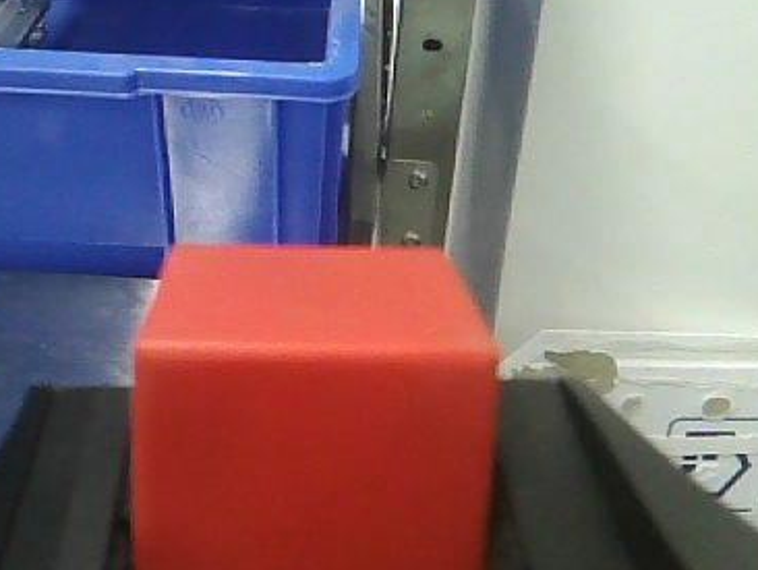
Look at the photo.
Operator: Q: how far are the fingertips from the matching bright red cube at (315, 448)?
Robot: Approximately 0.031 m.
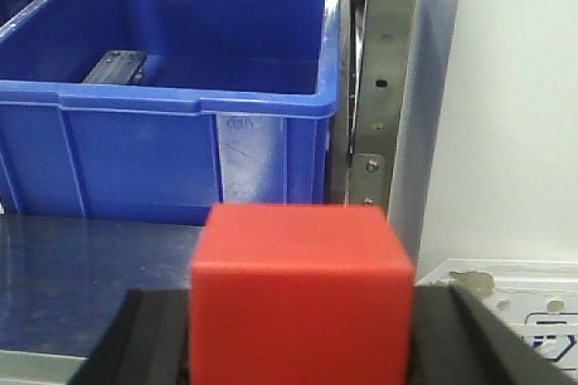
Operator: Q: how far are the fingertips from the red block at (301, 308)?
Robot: Approximately 0.033 m.
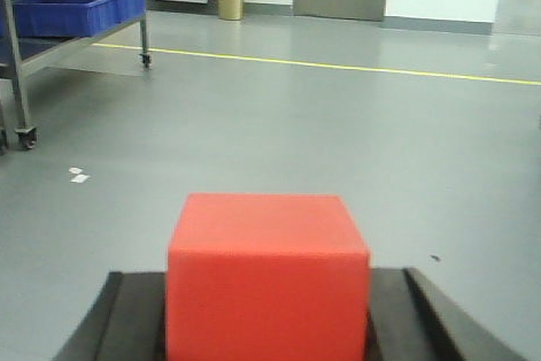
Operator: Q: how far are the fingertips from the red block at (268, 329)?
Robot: Approximately 0.027 m.
